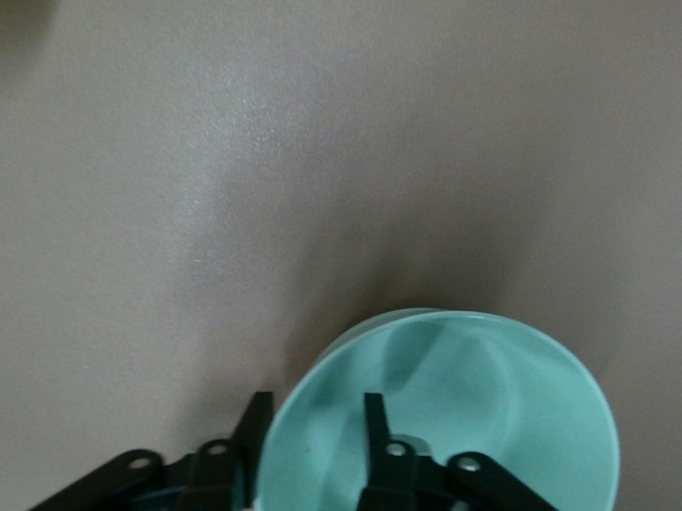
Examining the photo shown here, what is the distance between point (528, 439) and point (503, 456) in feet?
0.051

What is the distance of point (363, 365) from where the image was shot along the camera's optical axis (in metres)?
0.166

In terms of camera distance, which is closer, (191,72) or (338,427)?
(191,72)

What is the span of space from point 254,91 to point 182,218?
5.3cm

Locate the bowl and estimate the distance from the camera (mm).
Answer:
[469, 415], 174 mm

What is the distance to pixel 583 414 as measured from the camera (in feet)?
0.457

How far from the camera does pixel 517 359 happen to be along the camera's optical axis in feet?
0.517

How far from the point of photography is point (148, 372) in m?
0.161

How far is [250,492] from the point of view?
0.127 metres

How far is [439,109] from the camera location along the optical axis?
0.154 meters

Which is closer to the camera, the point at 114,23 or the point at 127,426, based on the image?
the point at 114,23

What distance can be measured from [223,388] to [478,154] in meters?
0.136

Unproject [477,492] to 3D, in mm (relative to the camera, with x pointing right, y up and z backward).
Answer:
(32, -55, -97)

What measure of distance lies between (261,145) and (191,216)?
3.7 centimetres

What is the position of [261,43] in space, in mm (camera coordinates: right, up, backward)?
(-29, 77, -145)

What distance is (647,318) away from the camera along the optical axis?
176 mm

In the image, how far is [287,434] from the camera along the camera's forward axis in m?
0.151
